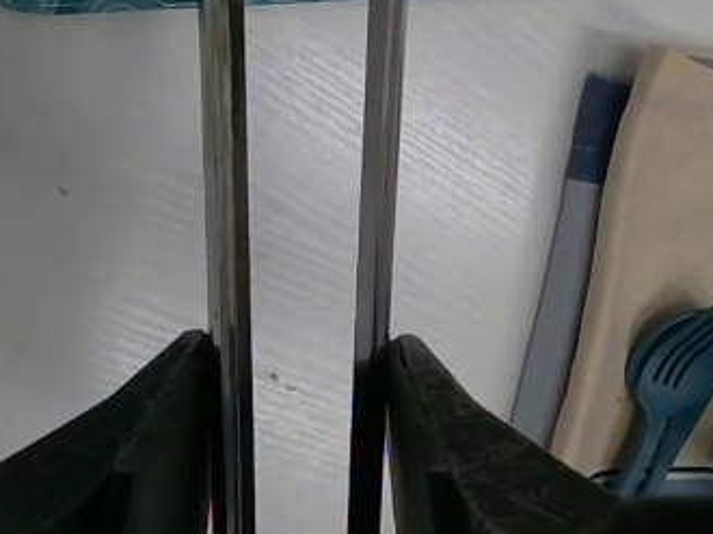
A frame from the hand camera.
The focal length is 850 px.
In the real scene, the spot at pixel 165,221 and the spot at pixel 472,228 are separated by 9.5cm, point to point.
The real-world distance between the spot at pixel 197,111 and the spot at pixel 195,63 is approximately 1.2cm.
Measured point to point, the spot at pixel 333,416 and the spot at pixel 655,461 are 13.4cm apart.
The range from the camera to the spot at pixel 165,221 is 22.2cm.
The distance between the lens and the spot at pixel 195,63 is 21.3cm.
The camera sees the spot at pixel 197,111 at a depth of 21.7cm.
